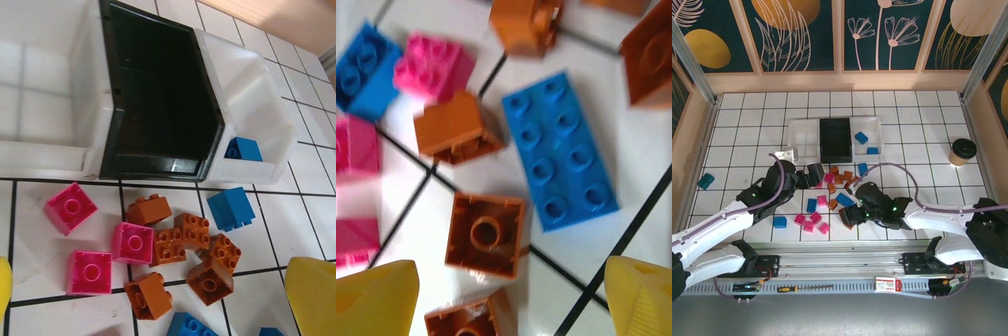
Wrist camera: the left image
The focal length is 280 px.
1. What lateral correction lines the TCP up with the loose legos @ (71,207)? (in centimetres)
left: 6.2
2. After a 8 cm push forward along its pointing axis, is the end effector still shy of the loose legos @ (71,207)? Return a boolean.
True
